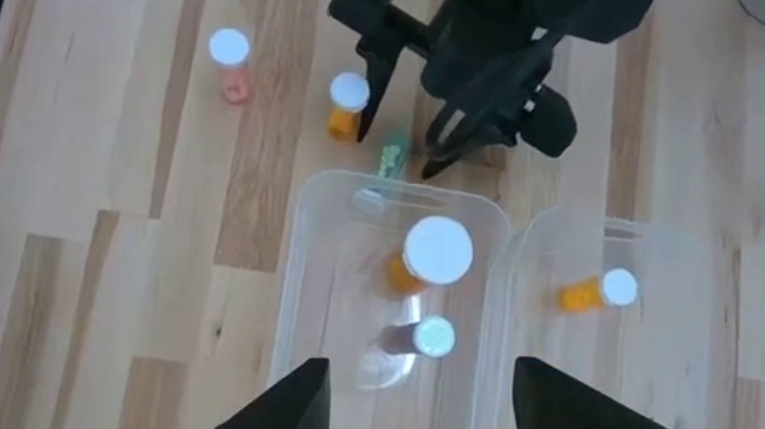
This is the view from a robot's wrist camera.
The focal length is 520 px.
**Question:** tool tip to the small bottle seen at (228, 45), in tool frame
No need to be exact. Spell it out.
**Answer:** Ninety-seven millimetres left, then eighty-two millimetres up, then two hundred eighty-one millimetres forward

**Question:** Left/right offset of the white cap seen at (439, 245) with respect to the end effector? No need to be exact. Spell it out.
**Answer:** Forty-two millimetres right

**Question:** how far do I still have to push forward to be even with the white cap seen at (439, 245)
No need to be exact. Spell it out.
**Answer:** Two hundred twenty-nine millimetres

